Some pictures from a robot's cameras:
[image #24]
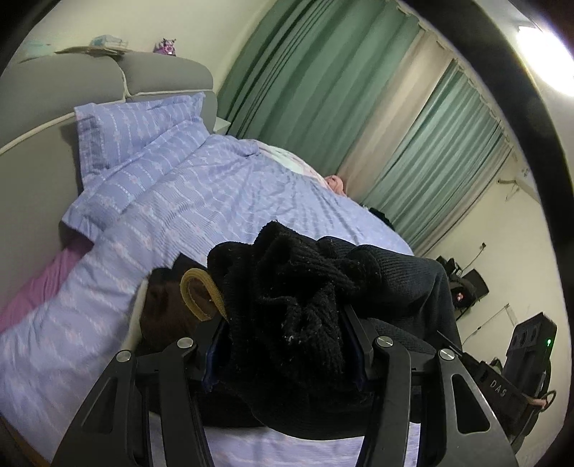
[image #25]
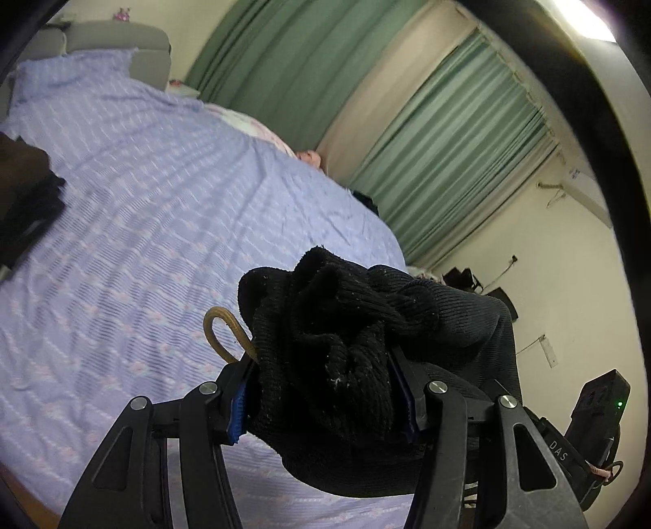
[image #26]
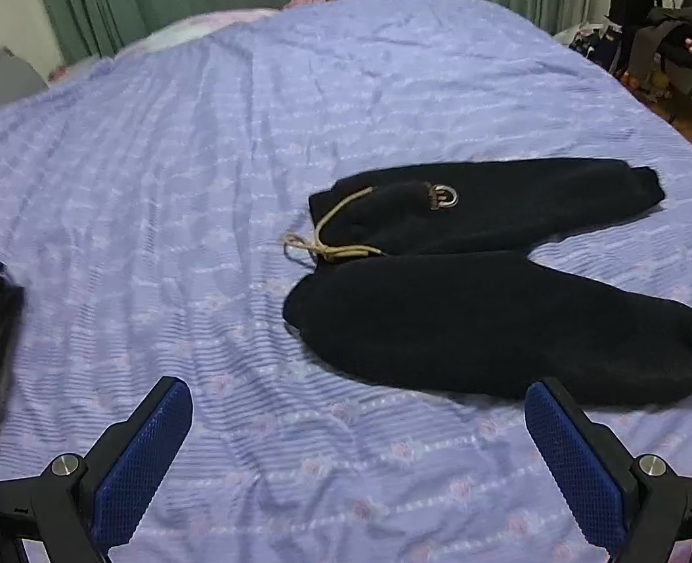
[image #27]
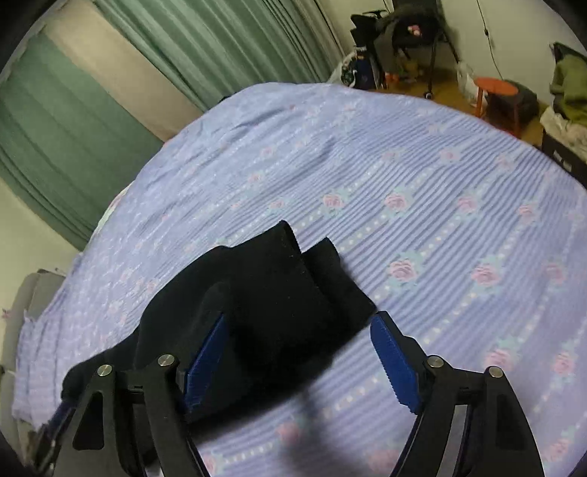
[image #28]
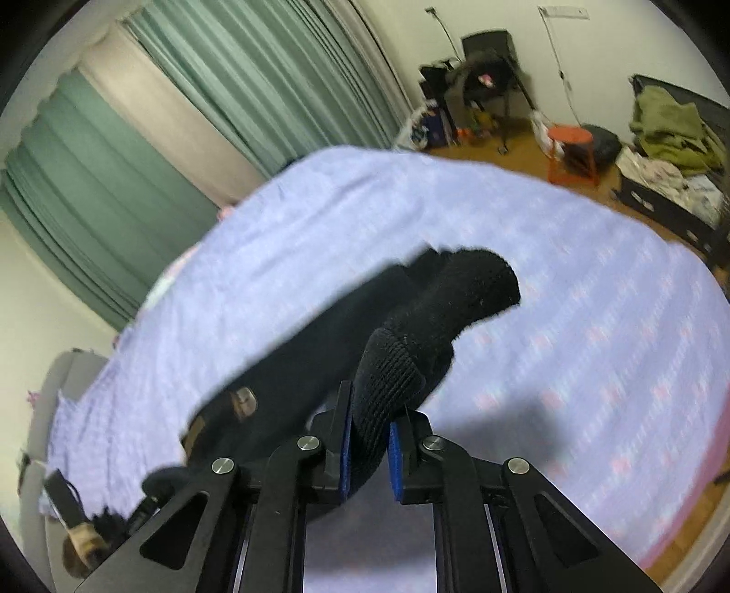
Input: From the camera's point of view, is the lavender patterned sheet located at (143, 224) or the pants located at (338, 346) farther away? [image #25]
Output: The lavender patterned sheet
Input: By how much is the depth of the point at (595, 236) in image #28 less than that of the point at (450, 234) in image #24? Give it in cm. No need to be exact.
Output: 230 centimetres
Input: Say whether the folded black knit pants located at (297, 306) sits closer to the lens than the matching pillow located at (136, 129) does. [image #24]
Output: Yes
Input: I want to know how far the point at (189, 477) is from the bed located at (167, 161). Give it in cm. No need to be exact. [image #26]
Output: 50 centimetres
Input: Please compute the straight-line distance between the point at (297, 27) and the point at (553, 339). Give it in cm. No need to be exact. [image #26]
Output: 110 centimetres
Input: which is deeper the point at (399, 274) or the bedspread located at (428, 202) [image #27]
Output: The bedspread located at (428, 202)
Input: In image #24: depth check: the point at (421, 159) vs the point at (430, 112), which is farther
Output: The point at (421, 159)
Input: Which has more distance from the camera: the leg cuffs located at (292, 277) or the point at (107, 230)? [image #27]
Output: The point at (107, 230)
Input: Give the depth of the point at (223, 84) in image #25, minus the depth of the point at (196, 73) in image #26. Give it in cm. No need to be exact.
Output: 73 centimetres
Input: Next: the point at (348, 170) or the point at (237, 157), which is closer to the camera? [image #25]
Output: The point at (237, 157)
